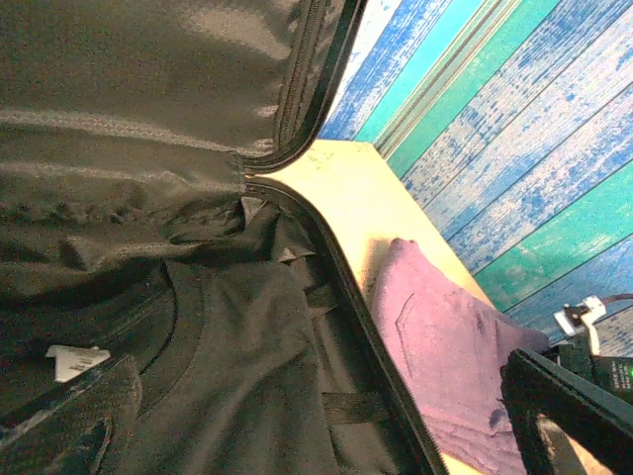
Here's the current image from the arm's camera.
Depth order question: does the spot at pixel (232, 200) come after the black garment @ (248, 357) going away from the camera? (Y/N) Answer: Y
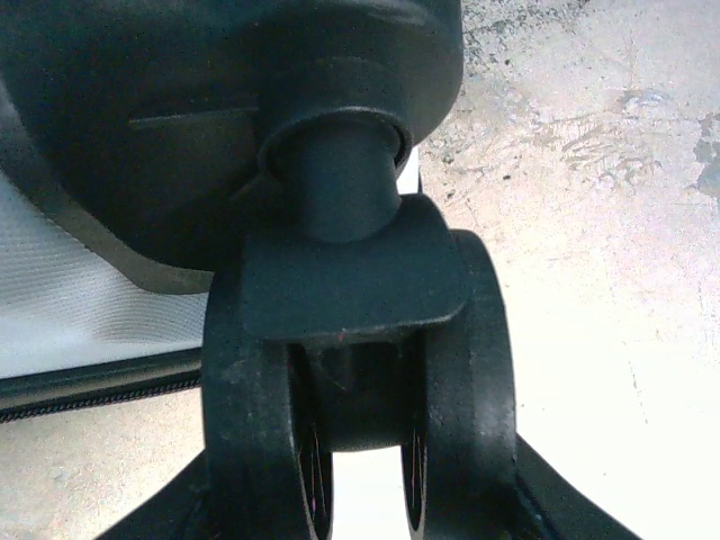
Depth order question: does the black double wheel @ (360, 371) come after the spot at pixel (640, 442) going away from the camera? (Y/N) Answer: N
